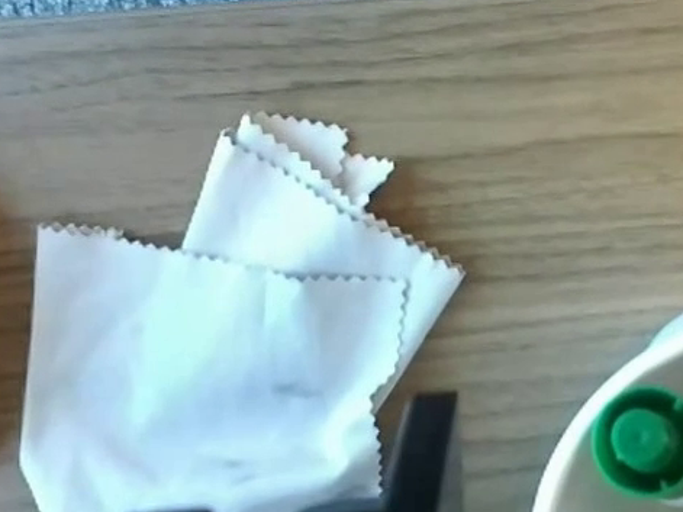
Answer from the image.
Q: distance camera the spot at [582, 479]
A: around 0.187m
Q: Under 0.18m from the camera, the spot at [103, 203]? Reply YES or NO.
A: NO
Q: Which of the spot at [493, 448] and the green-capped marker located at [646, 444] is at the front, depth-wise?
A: the green-capped marker located at [646, 444]
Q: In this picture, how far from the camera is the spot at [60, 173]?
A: around 0.321m
